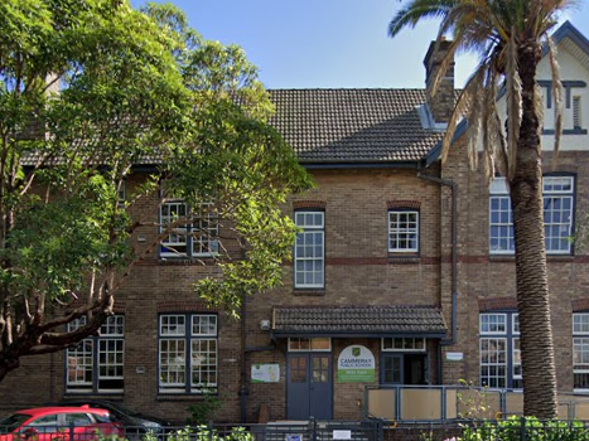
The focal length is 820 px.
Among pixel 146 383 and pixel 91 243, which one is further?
pixel 146 383

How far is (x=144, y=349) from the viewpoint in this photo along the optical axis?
2373 centimetres

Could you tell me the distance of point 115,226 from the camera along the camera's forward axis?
16717mm

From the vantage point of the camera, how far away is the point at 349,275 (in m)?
23.5

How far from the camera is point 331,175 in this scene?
933 inches

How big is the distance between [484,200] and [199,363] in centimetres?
936

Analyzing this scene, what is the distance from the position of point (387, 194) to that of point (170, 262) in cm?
652

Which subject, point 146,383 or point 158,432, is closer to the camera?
point 158,432

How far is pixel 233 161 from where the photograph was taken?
54.1 ft

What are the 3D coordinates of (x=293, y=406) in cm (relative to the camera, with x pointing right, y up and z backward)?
(-3, -520, -2317)

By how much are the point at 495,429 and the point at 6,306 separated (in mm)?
10538

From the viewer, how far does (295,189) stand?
1875cm

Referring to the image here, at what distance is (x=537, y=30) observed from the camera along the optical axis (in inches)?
635

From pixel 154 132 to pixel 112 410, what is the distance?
28.1 feet

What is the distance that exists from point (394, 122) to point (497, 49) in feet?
27.2

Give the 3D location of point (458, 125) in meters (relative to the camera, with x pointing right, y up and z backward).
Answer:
(4.61, 2.68, -22.90)

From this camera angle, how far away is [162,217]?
2386cm

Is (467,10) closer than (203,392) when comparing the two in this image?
Yes

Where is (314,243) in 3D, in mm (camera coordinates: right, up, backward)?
(586, -671, -23736)

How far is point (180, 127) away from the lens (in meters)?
16.4

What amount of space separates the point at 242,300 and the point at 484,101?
9499mm
